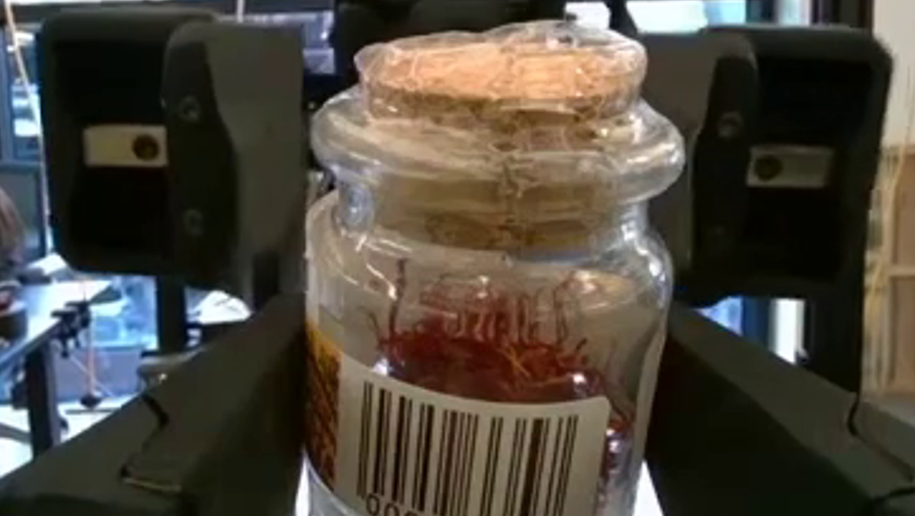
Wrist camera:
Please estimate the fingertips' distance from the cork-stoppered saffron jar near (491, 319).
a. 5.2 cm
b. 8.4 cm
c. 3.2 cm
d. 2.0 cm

c

